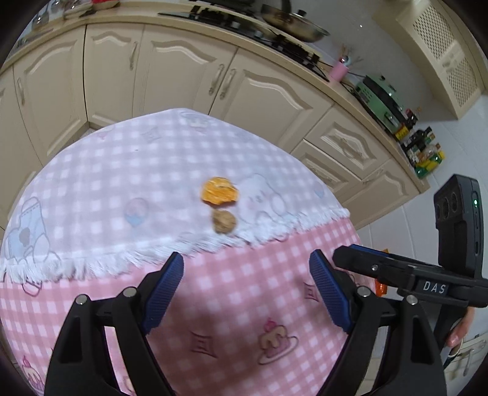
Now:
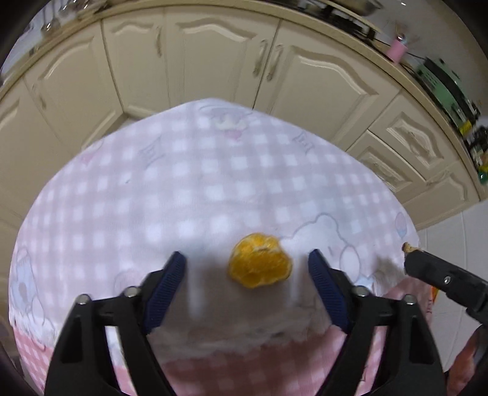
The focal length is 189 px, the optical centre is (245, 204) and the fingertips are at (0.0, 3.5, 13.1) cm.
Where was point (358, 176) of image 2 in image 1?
[282, 158]
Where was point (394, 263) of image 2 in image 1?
[315, 211]
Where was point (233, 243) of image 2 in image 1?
[203, 184]
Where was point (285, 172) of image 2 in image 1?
[232, 151]
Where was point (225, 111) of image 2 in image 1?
[196, 116]
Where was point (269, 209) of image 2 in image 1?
[222, 169]
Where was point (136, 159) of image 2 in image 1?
[140, 138]
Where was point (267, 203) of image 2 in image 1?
[221, 166]
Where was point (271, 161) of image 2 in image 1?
[224, 145]
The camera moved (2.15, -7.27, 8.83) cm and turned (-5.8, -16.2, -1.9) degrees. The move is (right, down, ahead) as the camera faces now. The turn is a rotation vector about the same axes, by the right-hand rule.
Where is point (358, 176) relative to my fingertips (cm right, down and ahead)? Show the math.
In image 1: (282, 158)
Lens distortion: significant, but it mostly cancels in the depth
With the camera's turn undone = (282, 158) rotated by (5.8, 16.2, 1.9) degrees = (347, 133)
Disparity in y = 133 - 176 = -43 px
Pixels from centre = 133 - 204 = -71 px
Depth = (focal length · move down - pixels from centre · move ahead) / disparity = (189 · (-7.27) - (-71) · 8.83) / (-43) = (-1374.03 - (-626.93)) / (-43) = -747.1 / (-43) = 17.4 cm
Right of the camera ≈ 12.2 cm
Down from the camera ≈ -2.9 cm
From the fingertips = (right, down, depth) - fingertips = (12.2, -2.9, 17.4) - (0.0, 3.5, 13.1) = (12.2, -6.4, 4.3) cm
Would the fingertips close on that exact spot? no
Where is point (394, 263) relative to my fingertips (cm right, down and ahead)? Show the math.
In image 1: (315, 211)
Lens distortion: too large to triangulate
Depth by eye ≈ 14.6 cm
Right of the camera ≈ 15.9 cm
Down from the camera ≈ 6.3 cm
From the fingertips = (right, down, depth) - fingertips = (15.9, 6.3, 14.6) - (0.0, 3.5, 13.1) = (15.9, 2.8, 1.5) cm
Would the fingertips close on that exact spot? no
